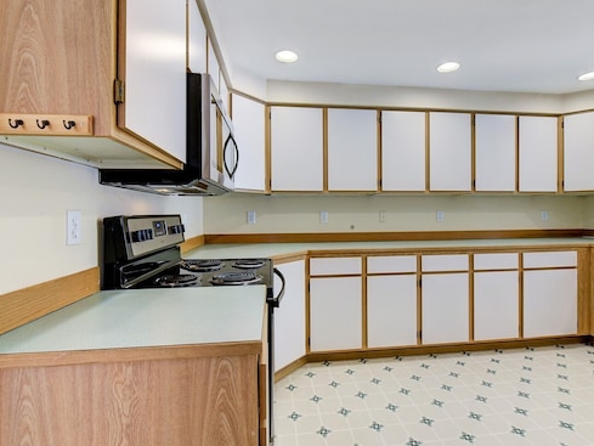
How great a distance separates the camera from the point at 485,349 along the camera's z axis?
107 inches

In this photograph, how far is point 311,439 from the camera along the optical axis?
67.4 inches

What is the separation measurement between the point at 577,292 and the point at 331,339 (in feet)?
6.99

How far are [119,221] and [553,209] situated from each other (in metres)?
3.84

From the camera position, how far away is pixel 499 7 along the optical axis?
5.85 feet

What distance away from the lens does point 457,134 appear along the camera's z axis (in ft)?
9.55

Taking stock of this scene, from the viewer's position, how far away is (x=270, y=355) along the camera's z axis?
62.7 inches

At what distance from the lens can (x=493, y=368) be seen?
2.39 m

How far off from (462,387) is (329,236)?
1.52 metres

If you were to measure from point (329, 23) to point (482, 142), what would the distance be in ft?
5.94

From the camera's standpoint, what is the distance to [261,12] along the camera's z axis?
73.7 inches

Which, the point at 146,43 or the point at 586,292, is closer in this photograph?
the point at 146,43

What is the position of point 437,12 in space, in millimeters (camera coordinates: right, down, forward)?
(792, -1177, 1838)

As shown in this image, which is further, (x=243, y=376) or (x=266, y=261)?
(x=266, y=261)

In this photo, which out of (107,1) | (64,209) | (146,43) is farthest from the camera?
(64,209)

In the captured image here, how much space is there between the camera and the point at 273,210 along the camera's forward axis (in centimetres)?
302

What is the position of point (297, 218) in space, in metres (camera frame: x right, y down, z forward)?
(0.01, -0.04, 3.04)

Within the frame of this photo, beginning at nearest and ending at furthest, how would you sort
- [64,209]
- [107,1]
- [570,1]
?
1. [107,1]
2. [64,209]
3. [570,1]

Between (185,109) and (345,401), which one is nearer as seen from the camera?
(185,109)

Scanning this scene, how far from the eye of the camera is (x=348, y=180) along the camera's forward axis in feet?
9.23

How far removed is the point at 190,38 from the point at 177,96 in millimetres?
372

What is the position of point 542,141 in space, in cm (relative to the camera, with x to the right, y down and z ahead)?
(225, -74, 298)

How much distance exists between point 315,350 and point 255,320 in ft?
5.86
